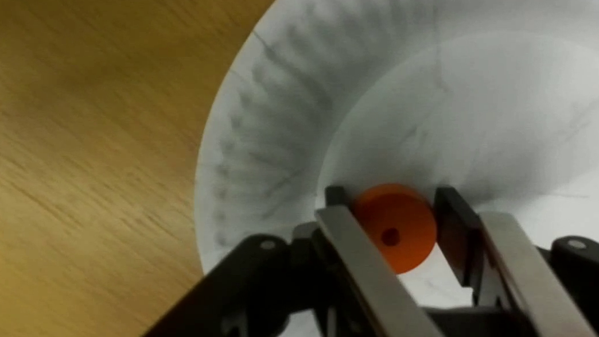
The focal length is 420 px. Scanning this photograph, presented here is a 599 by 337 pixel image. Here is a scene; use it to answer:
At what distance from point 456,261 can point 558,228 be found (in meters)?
0.058

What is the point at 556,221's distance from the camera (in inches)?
6.70

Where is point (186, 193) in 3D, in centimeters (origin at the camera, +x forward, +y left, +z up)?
(18.0, 4.8, -1.1)

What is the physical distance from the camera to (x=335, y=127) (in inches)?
6.33

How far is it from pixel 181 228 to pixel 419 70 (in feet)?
0.387

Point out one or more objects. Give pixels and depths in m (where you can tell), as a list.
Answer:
- ring (412,228)
- white plate (498,89): 0.155 m

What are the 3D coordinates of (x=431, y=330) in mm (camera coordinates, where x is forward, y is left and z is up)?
(76, -24, -29)

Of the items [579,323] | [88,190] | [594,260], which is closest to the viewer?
[579,323]

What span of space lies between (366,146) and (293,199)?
3.6 centimetres

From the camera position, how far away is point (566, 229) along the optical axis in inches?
6.71

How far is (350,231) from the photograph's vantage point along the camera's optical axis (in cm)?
12.2

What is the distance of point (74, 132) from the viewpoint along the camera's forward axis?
173 millimetres

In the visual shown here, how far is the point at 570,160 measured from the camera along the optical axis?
0.163 m

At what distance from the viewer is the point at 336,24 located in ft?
0.486

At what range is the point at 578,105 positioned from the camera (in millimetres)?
155

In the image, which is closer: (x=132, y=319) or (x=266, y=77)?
(x=266, y=77)

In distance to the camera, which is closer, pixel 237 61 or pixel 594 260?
pixel 594 260

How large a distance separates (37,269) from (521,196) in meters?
0.211
